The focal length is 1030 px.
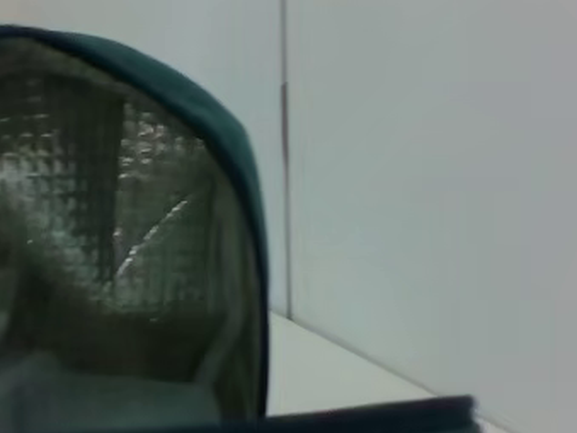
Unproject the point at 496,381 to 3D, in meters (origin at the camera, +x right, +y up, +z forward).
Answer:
(0.094, -0.075, 0.475)

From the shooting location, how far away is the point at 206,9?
60.9cm

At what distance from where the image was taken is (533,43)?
418mm

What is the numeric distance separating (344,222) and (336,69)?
0.079 metres

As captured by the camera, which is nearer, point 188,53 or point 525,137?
point 525,137

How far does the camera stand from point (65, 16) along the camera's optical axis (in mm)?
772

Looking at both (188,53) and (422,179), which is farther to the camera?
(188,53)

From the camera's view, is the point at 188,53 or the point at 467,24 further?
the point at 188,53

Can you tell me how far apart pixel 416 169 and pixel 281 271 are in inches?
5.41

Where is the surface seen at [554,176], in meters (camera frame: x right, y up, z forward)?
(0.105, 0.016, 0.423)

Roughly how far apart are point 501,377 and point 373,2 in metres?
0.181

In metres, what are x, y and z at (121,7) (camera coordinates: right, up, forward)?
(-0.113, 0.140, 0.699)

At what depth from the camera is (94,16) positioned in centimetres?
72.9

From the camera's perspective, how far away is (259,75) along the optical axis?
573mm

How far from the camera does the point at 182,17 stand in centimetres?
63.3

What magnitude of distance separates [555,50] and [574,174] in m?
0.048

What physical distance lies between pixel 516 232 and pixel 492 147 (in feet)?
0.123

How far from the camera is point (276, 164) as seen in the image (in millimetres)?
574

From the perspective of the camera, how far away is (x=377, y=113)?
1.638 feet

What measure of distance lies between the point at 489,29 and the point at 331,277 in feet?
0.571

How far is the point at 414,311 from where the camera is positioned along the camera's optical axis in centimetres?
50.8
